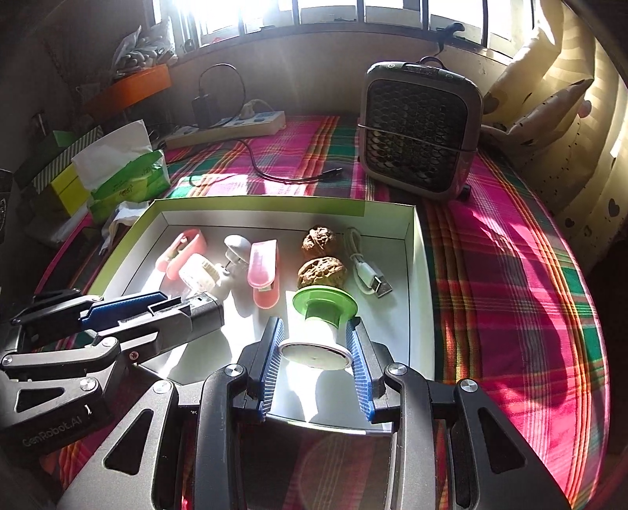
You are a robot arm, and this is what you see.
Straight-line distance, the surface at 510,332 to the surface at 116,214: 420 millimetres.
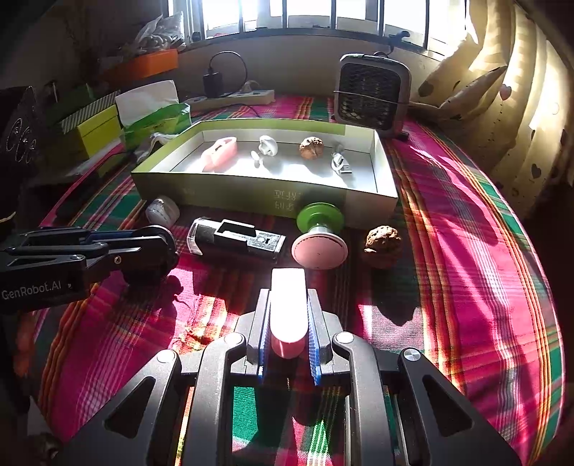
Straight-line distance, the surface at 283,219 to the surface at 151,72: 647 millimetres.
